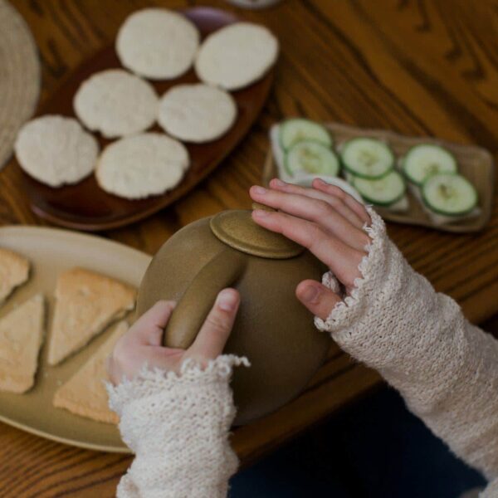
distance camera the gold ceramic teapot
A rough figure will do. Spell it out. -> twenty-eight inches
What's the distance from my viewpoint to the cucumber slice at (449,194)? A rough figure will do. Spell it out. -> thirty-eight inches
i need the depth for the round cracker at (142,165)
A rough figure will do. Spell it out. -> forty inches
From where this photo was taken, how far away is the triangular cracker at (90,384)? A rough figure will do. Spell it out. -> thirty-five inches
Depth of the oval platter at (203,156) from the viewer? A rough figure will do. Spell it out. -> forty inches
